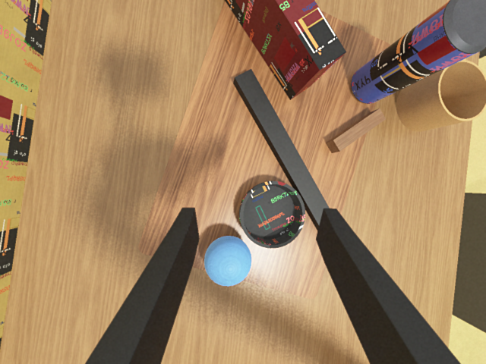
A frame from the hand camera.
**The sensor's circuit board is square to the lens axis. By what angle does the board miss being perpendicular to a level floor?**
81°

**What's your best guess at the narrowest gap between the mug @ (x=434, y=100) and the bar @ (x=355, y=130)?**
0.04 m

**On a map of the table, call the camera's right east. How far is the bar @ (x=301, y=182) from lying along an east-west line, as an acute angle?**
59°

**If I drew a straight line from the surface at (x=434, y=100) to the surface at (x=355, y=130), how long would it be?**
0.10 m

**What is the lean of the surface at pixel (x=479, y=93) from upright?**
0°

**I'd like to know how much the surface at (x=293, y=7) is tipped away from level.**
0°

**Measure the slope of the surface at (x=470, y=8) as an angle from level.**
0°

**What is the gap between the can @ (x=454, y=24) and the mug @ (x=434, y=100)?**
0.03 m

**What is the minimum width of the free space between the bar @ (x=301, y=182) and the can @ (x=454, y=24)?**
0.12 m

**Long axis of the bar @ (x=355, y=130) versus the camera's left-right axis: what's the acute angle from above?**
34°

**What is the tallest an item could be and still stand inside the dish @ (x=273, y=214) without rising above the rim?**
0.02 m

